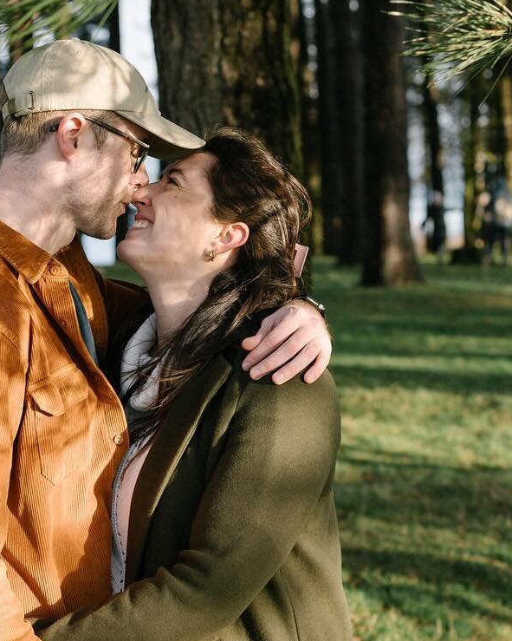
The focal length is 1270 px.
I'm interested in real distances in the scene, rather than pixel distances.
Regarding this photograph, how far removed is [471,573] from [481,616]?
579mm

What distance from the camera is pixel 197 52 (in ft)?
13.9

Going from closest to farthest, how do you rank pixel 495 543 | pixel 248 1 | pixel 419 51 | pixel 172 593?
pixel 172 593, pixel 419 51, pixel 248 1, pixel 495 543

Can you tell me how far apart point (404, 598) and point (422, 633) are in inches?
16.4

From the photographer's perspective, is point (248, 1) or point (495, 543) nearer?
point (248, 1)

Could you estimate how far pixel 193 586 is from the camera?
195 centimetres

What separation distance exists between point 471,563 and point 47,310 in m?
4.88

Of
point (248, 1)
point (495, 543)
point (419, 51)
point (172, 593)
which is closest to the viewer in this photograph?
point (172, 593)

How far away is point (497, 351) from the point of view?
12550mm

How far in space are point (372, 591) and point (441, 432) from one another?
3599 mm

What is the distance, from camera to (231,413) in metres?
2.08

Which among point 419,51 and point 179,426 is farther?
point 419,51

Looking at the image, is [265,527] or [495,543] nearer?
[265,527]

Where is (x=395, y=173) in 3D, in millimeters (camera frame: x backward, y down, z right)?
(-16123, -1765, 1697)

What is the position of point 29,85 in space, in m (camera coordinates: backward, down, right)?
(-2.11, -0.38, -0.37)

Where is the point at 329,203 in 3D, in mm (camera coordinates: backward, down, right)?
(-25358, -2231, 1411)

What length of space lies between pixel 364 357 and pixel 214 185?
9940mm

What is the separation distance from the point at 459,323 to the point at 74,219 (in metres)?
12.0

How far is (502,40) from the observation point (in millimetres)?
2495

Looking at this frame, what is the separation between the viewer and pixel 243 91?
167 inches

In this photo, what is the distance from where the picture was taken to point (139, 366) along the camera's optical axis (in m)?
2.37

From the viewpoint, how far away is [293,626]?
2.10m

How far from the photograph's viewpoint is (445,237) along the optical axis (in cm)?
2493
